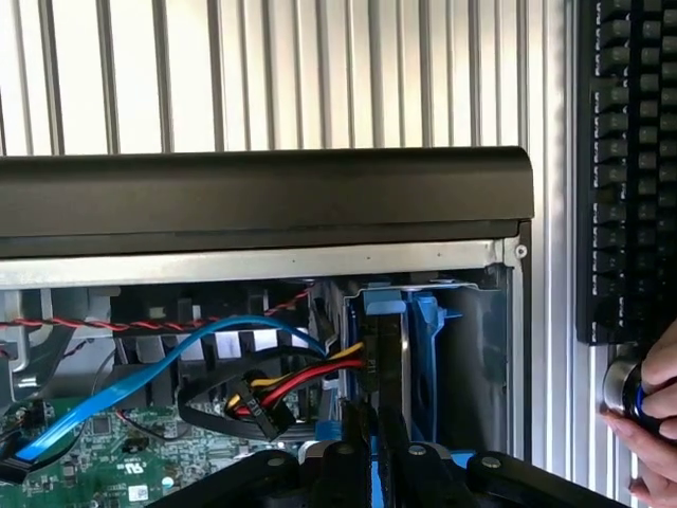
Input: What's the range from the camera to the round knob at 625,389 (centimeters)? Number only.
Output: 33.9
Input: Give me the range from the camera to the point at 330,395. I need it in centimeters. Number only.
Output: 23.5
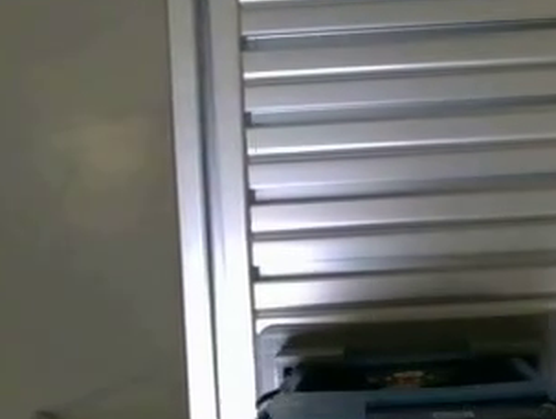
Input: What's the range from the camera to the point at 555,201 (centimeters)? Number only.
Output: 35.7
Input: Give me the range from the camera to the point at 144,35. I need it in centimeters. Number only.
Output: 128.8
